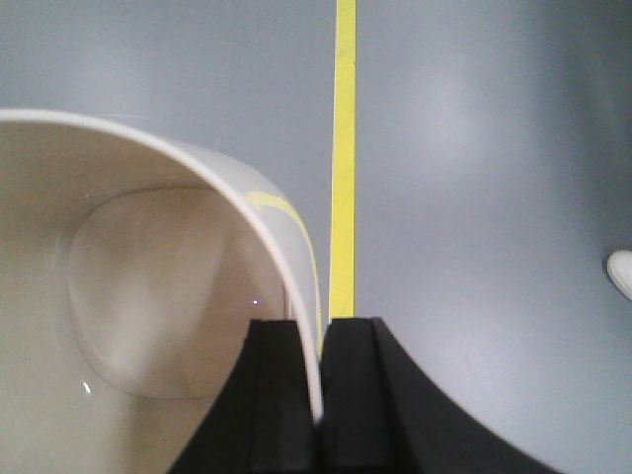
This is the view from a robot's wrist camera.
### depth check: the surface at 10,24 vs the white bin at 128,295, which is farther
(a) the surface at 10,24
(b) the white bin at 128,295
a

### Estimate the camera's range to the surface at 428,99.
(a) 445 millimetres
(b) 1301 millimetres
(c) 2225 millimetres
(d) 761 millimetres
b

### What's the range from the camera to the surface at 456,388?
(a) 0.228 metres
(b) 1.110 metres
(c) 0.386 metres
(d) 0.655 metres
b

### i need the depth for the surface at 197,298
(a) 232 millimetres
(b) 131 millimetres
a

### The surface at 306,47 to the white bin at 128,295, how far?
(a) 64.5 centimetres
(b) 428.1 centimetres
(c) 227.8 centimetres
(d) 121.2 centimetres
d

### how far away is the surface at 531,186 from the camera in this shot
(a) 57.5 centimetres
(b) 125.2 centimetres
b

